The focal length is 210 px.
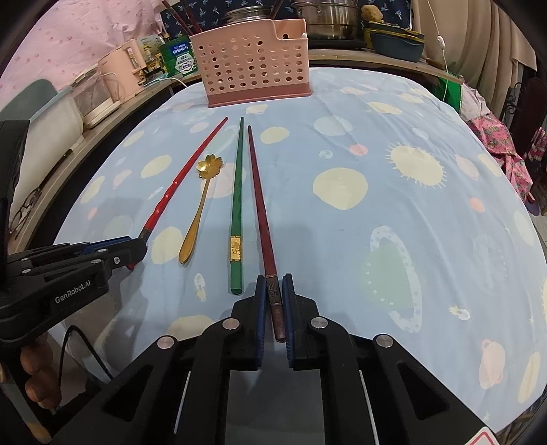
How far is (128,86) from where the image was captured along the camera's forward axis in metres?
0.52

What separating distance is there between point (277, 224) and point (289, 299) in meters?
0.07

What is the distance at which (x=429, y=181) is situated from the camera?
0.15m

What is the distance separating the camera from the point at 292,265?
0.434 ft

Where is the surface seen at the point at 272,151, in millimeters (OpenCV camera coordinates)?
(-3, -79, 205)

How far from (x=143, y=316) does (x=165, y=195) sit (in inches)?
4.72

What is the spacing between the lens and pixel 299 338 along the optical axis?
7.1 centimetres

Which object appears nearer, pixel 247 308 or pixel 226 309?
pixel 247 308

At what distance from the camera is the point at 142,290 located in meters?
0.14

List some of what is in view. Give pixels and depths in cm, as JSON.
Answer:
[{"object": "dark brown chopstick", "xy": [259, 205], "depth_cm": 16.3}]

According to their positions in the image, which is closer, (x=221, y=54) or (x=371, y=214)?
(x=371, y=214)

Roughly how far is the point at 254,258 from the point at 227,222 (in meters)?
0.04

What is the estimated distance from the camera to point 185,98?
1.286ft

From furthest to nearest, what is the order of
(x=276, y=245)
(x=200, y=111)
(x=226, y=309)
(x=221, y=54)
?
(x=200, y=111)
(x=221, y=54)
(x=276, y=245)
(x=226, y=309)

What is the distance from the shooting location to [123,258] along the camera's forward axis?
0.12 metres

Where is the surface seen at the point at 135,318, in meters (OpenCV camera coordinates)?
(-0.102, 0.065, 0.121)

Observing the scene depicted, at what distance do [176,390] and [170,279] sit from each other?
3.87 inches

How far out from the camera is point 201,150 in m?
0.23
